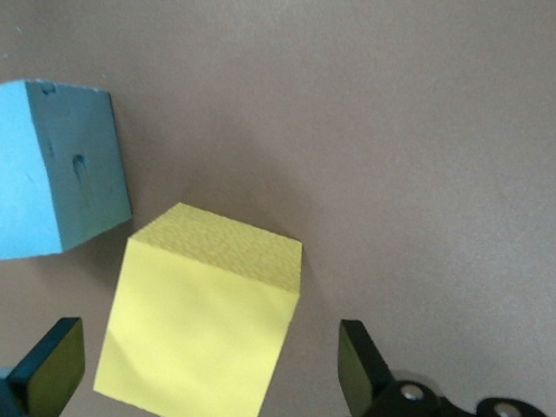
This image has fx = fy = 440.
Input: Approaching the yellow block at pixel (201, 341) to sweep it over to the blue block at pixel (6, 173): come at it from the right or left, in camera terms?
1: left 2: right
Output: 2: right
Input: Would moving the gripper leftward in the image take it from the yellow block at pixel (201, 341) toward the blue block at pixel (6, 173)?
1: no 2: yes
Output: 2: yes
